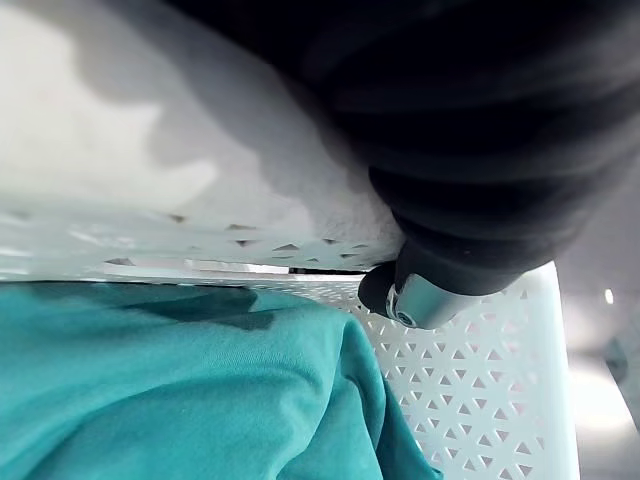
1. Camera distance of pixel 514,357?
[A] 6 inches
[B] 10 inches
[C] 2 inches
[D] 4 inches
A
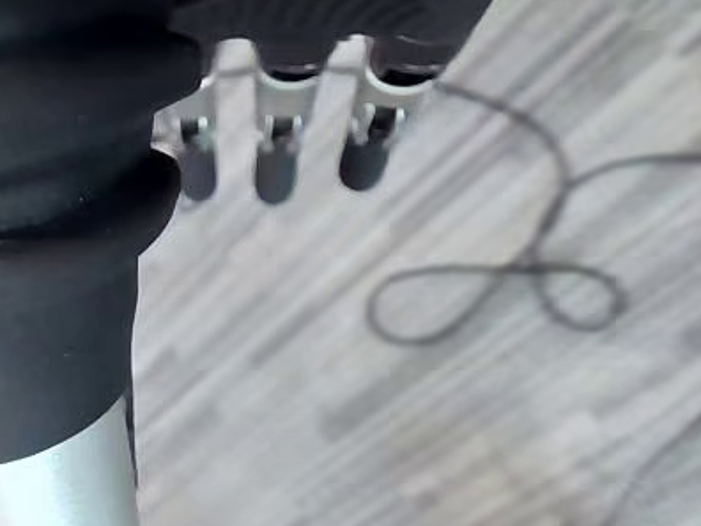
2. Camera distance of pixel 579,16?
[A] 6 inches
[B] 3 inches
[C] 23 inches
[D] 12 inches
C
